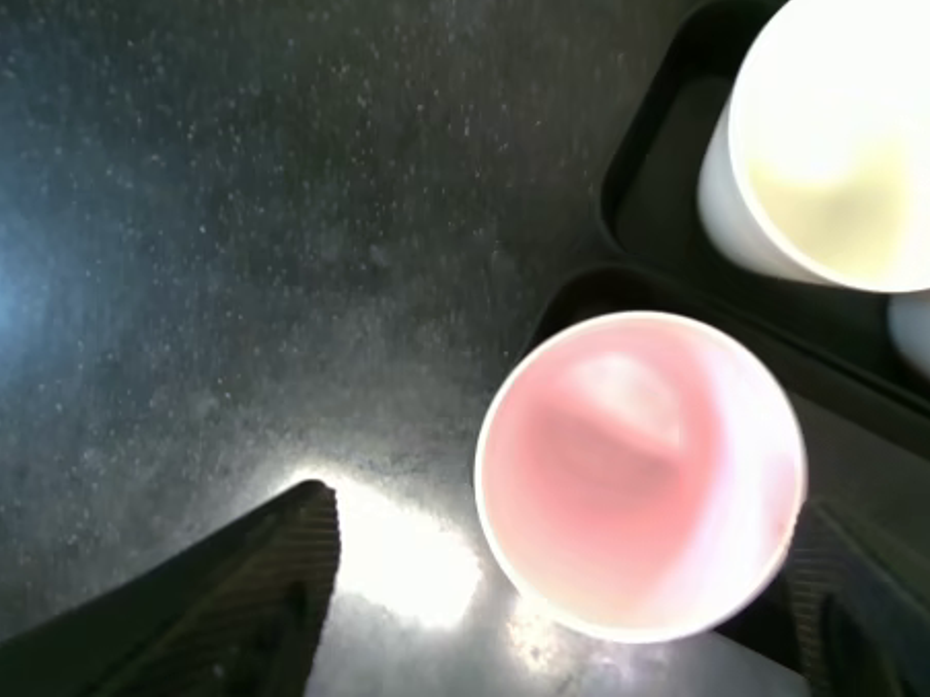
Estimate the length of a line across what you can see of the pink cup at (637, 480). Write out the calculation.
Real size: about 7.5 cm
Opposite edges: (589, 633), (689, 320)
Apparent size = sqrt((689 - 589)^2 + (633 - 320)^2) = 329 px
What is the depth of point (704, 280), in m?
0.240
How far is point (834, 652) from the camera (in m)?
0.075
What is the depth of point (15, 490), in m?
0.239
